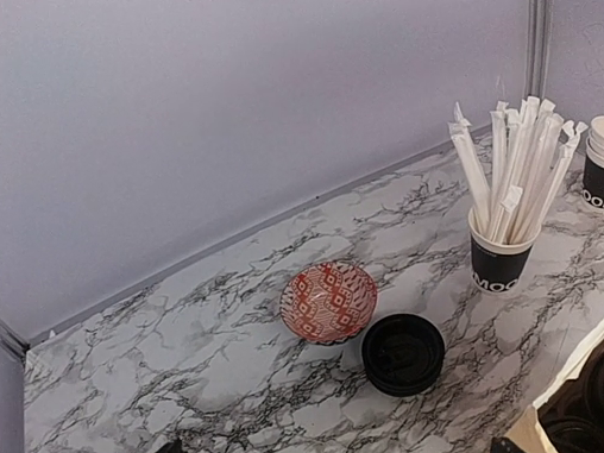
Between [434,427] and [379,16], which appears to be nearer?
[434,427]

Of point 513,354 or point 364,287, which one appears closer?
point 513,354

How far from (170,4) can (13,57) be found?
0.724 ft

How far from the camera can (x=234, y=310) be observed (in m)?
0.563

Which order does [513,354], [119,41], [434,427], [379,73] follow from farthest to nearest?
[379,73] > [119,41] > [513,354] > [434,427]

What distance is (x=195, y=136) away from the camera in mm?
579

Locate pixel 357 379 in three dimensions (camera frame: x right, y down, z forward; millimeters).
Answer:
(63, 178, 441)

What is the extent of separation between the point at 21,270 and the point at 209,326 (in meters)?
0.351

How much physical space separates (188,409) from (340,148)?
482mm

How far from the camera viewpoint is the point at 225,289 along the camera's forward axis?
0.596 m

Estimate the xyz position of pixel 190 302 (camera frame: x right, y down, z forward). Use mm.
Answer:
(-172, 114, 594)

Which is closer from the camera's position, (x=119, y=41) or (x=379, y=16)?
(x=119, y=41)

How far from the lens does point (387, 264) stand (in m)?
0.558

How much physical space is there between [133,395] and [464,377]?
0.434 m

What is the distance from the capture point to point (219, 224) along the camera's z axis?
0.680 metres

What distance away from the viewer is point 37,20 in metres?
0.396

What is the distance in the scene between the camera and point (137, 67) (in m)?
0.488

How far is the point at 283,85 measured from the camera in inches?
23.04

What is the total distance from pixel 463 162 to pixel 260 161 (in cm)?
33.7

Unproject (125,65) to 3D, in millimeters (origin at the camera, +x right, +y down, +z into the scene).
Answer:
(-240, -218, 481)

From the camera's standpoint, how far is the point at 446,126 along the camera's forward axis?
0.750m

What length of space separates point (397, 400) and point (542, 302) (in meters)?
0.230

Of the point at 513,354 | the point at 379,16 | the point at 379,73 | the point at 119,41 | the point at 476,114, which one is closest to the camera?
the point at 513,354
